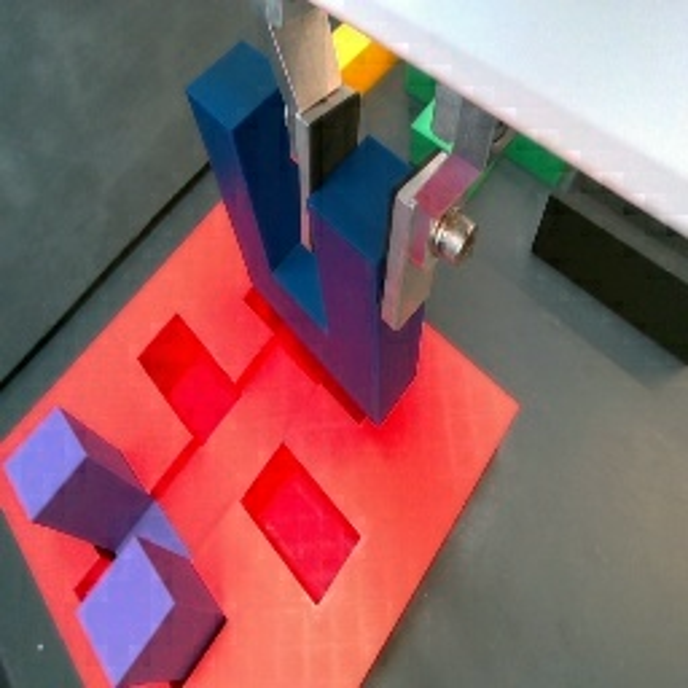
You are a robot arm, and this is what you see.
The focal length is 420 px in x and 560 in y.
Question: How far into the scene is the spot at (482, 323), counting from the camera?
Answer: 0.313 m

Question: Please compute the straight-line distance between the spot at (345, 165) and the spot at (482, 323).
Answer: 0.200 m

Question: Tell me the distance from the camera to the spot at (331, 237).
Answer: 0.143 m

